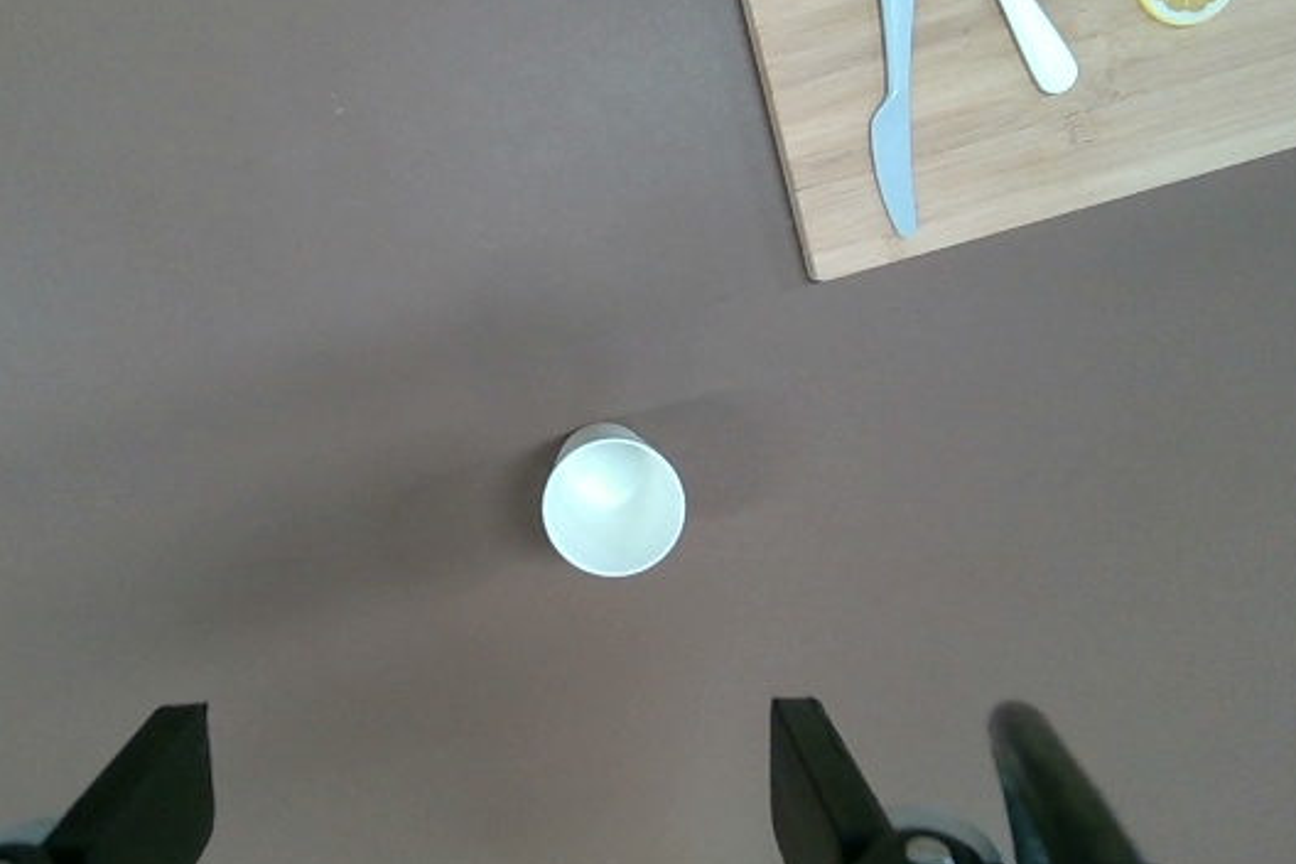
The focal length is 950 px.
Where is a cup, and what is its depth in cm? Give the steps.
Position in the image: (609, 499)
Edge pixels: (565, 555), (656, 452)
Span in pixels = √((656 - 565)² + (555 - 452)²) = 137 px
Real span ≈ 7.9 cm
Depth = focal length · real span / span in pixels = 950 · 7.9 / 137 = 54.8 cm
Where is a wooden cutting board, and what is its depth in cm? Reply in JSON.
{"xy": [1167, 106], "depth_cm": 54.3}
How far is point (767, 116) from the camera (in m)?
0.552
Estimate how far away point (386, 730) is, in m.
0.614
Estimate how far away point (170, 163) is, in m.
0.551
